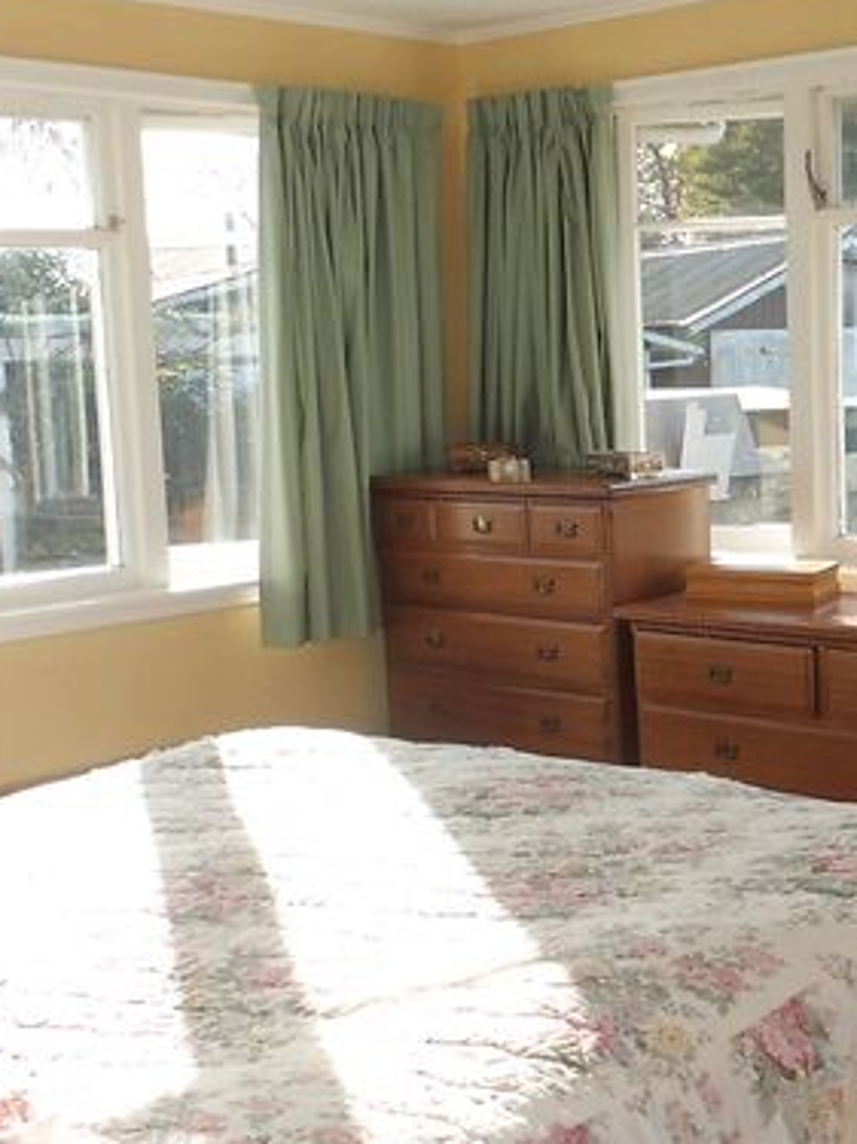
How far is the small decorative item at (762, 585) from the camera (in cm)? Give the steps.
Edges: (684, 583), (841, 586)
Actual span ≈ 41.9 cm
Apparent span = √((841 - 684)² + (586 - 583)²) = 157 px
Focal length ≈ 1690 px
Distance from the camera = focal length · actual span / apparent span = 1690 · 41.9 / 157 = 451.0 cm
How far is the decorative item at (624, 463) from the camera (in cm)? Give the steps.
Edges: (584, 464), (665, 464)
Actual span ≈ 22.6 cm
Apparent span = 665 - 584 = 81 px
Distance from the camera = focal length · actual span / apparent span = 1690 · 22.6 / 81 = 471.5 cm
